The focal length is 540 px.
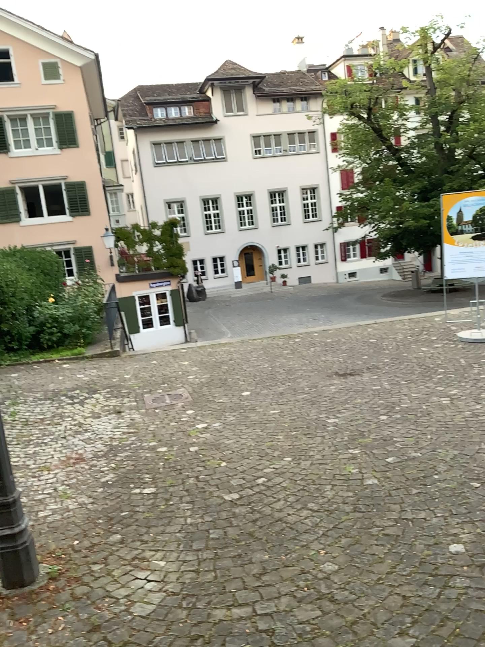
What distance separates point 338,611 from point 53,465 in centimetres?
317

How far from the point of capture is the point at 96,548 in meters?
3.19

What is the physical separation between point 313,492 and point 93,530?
1.45 meters

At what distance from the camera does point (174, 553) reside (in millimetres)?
3047

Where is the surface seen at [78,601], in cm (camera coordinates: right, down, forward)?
(-82, 139, 268)

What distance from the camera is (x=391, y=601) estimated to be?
2.44 metres

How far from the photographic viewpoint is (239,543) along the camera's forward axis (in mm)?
3094

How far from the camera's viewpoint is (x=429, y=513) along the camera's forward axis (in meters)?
3.17

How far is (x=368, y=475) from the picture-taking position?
3.82 m

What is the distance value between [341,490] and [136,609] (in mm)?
1599

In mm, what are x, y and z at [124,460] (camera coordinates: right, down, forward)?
(-1046, 1208, 4715)

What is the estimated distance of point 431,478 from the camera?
12.0ft

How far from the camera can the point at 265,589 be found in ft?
8.67

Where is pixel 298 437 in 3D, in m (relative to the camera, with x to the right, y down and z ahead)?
(0.49, 1.03, 4.80)

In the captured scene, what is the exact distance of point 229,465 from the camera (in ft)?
14.2
